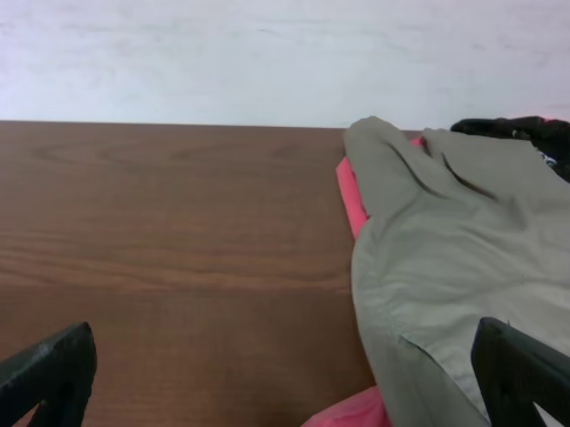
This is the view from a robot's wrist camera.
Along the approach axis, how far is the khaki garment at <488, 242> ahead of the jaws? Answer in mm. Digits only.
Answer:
221
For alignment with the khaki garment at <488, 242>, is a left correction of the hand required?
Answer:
No
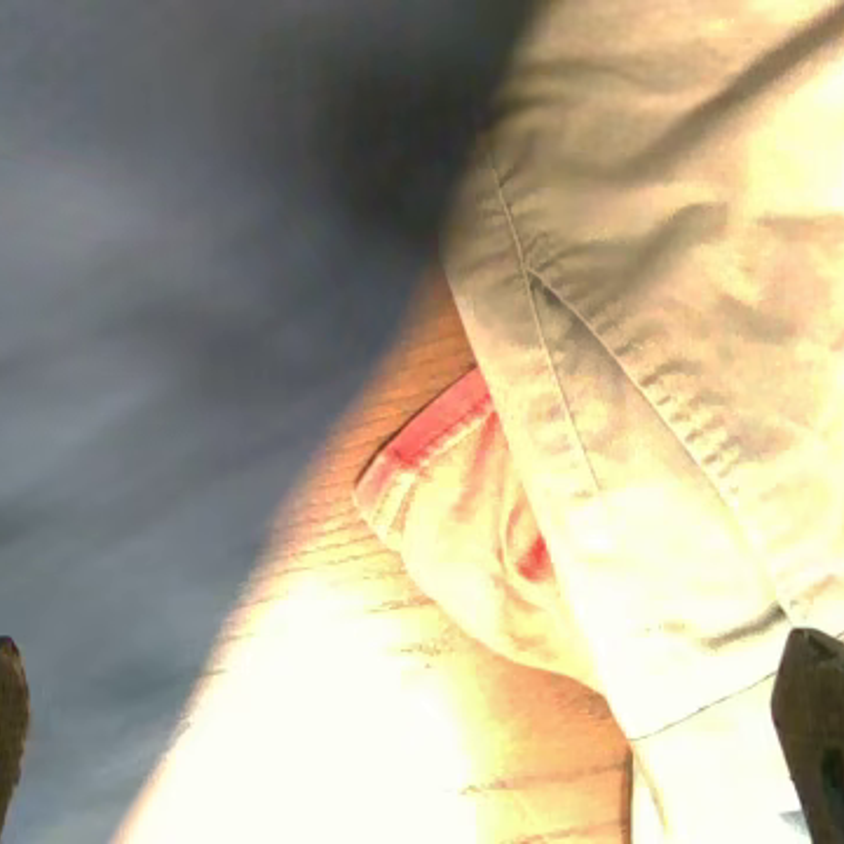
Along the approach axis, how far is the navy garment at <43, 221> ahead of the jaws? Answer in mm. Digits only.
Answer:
187
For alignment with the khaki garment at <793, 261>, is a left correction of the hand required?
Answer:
No
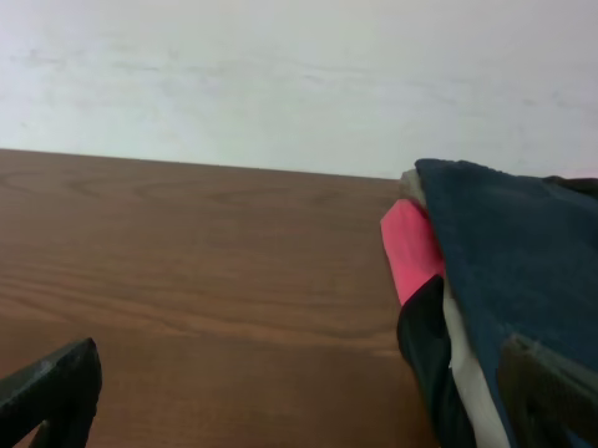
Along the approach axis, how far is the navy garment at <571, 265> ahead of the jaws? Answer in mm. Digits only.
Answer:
239
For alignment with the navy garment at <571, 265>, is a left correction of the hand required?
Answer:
No
